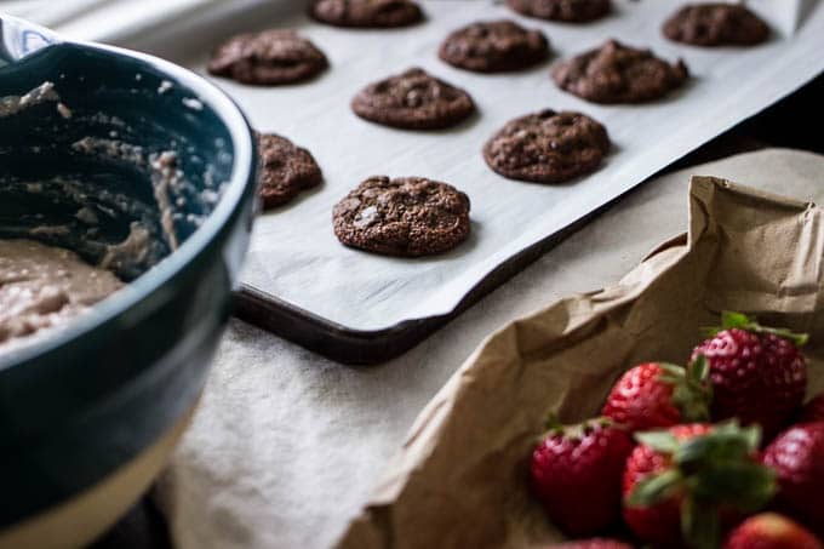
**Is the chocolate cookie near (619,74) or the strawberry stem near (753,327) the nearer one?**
The strawberry stem

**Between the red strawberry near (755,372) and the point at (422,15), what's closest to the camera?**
The red strawberry near (755,372)

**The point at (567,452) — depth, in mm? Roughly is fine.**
About 463 millimeters

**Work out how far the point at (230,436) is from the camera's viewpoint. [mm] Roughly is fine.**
About 514 millimeters

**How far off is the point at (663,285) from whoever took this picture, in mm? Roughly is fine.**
About 531 millimeters

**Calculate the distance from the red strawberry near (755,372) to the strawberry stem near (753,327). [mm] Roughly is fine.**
About 15 millimeters

